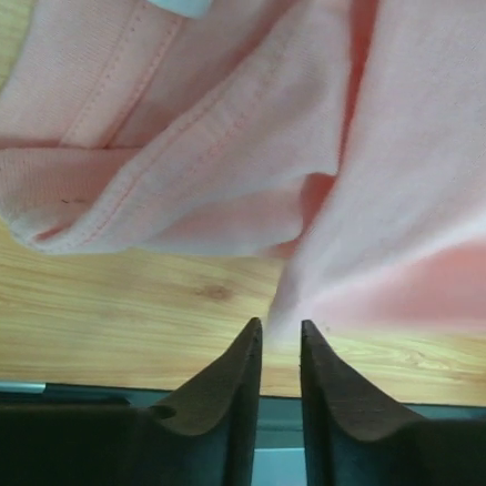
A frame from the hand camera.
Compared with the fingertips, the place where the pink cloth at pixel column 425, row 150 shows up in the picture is higher.
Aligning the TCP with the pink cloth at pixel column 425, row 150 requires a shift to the right.
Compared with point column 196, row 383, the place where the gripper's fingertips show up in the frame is higher.
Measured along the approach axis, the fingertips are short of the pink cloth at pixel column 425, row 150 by 0.6 inches.
